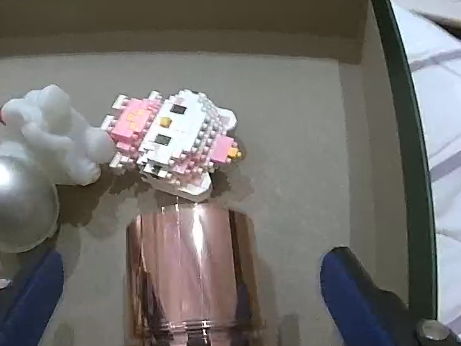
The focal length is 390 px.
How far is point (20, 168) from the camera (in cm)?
14.8
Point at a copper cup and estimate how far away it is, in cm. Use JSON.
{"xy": [195, 318], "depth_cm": 11.1}
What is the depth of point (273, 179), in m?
0.174
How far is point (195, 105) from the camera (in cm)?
16.5
